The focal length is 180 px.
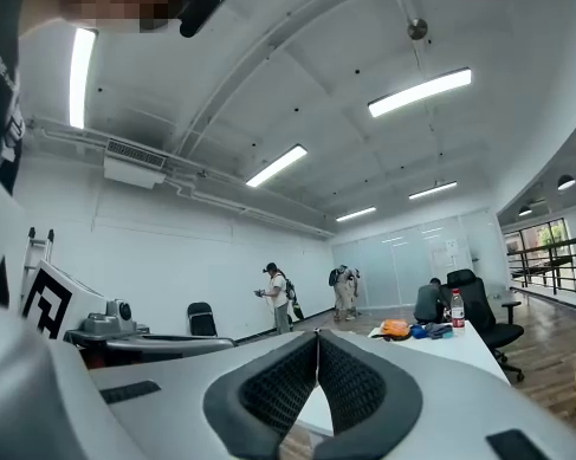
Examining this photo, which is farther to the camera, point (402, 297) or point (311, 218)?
point (311, 218)

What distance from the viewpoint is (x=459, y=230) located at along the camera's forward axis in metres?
3.70

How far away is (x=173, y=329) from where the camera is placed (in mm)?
2800

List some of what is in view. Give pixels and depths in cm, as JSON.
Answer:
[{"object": "bottle", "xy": [458, 309], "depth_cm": 59.0}, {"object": "table", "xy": [465, 339], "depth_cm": 48.0}]

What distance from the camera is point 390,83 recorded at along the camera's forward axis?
2.08 meters

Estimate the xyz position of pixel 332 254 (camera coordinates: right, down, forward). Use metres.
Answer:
(1.698, 0.944, 6.596)

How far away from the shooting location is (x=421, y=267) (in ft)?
13.95

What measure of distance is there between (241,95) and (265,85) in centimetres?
38.2

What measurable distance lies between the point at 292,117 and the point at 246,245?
9.884ft

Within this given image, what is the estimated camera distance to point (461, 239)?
11.851 ft

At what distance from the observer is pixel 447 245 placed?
387.0 cm

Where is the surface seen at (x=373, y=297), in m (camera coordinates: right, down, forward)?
(2.687, 2.163, 5.039)

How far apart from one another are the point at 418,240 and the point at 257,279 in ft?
15.66

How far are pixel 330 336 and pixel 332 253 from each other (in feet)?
22.25

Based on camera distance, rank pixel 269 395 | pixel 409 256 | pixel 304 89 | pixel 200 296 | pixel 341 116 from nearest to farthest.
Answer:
pixel 269 395, pixel 304 89, pixel 341 116, pixel 200 296, pixel 409 256

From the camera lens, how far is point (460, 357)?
1.263 ft

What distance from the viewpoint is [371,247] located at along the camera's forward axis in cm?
551.3

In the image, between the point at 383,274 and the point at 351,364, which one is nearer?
the point at 351,364
